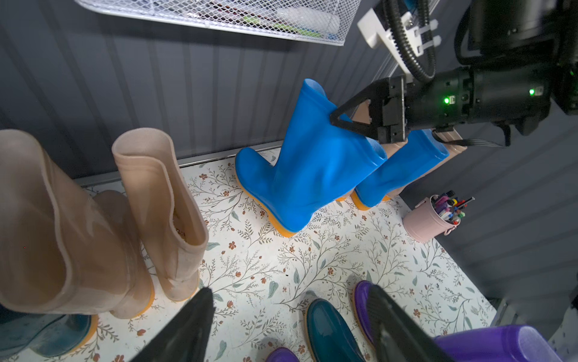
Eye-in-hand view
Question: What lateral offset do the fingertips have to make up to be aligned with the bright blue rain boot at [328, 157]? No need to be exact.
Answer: 6 cm to the right.

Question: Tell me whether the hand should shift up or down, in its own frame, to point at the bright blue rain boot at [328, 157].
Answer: Down.

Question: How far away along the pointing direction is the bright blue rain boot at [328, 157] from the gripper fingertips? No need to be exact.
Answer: 24 cm.

